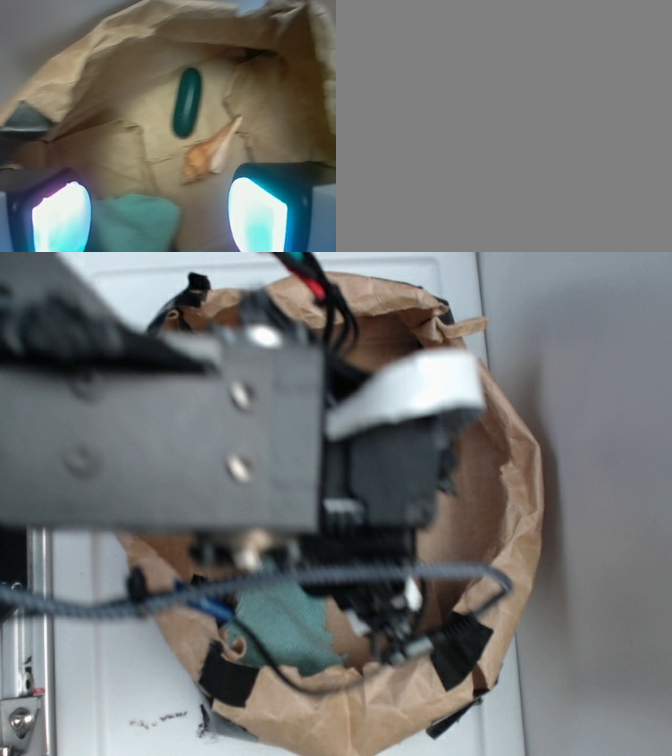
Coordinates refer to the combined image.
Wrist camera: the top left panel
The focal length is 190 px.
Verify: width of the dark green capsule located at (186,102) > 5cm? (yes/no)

No.

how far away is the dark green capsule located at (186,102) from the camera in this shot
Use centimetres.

19.3

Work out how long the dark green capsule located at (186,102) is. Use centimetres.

7.4

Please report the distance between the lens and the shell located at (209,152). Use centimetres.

18.2

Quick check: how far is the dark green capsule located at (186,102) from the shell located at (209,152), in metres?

0.054

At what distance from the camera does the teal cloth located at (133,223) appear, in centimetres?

16.4

